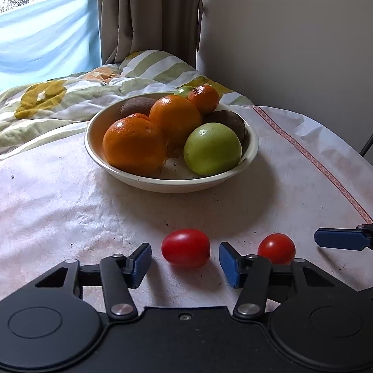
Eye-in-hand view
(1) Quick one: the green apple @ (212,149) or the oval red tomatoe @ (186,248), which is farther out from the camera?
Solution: I'd go with the green apple.
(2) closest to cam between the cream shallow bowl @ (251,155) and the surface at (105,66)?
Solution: It's the cream shallow bowl @ (251,155).
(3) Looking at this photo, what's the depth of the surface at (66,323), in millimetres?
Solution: Its depth is about 45mm.
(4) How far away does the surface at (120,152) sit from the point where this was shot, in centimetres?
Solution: Looks like 17.9cm.
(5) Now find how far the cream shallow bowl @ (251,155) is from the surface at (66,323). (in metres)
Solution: Looks like 0.206m.
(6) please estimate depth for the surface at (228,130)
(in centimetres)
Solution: Estimated at 19.8cm.
